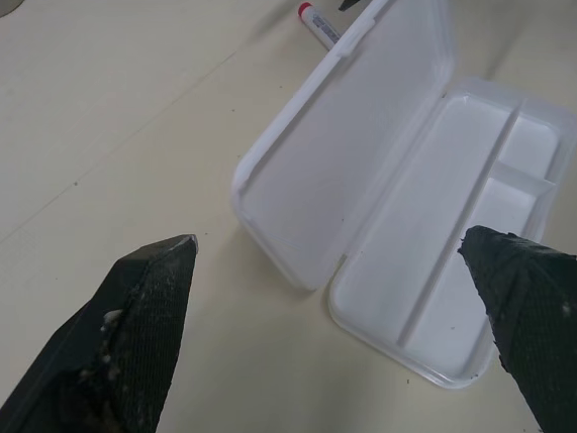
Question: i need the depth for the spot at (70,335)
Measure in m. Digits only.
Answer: 0.062

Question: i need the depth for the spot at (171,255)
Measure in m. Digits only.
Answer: 0.086

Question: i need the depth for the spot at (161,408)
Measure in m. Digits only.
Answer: 0.077

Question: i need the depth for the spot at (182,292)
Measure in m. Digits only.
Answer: 0.093

